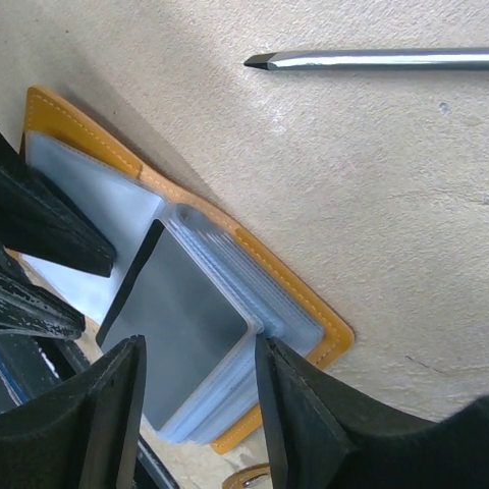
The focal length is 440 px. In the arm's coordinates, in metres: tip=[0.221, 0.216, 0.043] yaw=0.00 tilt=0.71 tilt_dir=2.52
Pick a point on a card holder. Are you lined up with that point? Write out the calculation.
Card holder: at (54, 117)
Going straight down, the gripper lands at: (216, 317)
Offset right in the image ≈ -0.090 m
Offset up in the image ≈ 0.060 m
Image right, in the arm's axes = (cos(yaw), sin(yaw)) = (cos(0.00), sin(0.00)) = (1.000, 0.000)
Image up, in the arm's axes = (-sin(yaw), cos(yaw)) = (0.000, 1.000)
Move = offset right · image right + offset up · image up = -0.090 · (1.000, 0.000) + 0.060 · (0.000, 1.000) = (-0.090, 0.060) m
Target = tip + move = (0.221, 0.216) + (-0.090, 0.060) = (0.131, 0.276) m
Length of the move = √((-0.090)² + 0.060²) = 0.108 m
Lined up (within 0.02 m)? 0.108 ≥ 0.02, so no
